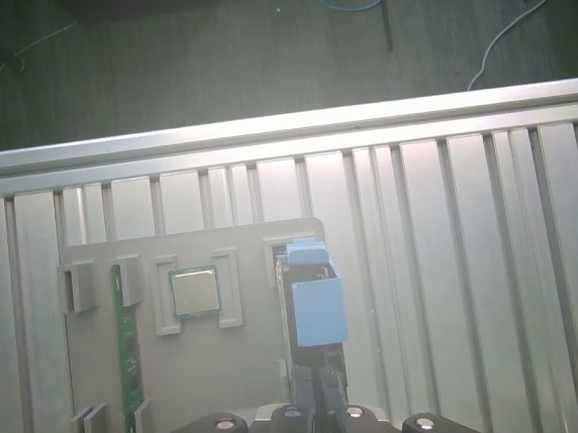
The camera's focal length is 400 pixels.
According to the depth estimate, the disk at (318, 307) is 162mm from the camera.
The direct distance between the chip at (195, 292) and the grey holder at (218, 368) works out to 63mm.
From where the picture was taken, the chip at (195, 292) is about 298mm away.
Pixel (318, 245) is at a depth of 166mm.
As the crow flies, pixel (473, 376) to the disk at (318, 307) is 226mm.
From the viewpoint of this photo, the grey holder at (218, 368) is 307mm away.
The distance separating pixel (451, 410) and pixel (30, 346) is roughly 335mm.
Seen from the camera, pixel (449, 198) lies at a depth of 331mm.
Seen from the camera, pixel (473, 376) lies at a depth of 319mm.
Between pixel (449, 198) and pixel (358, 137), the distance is 91mm.
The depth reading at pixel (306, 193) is 327mm.
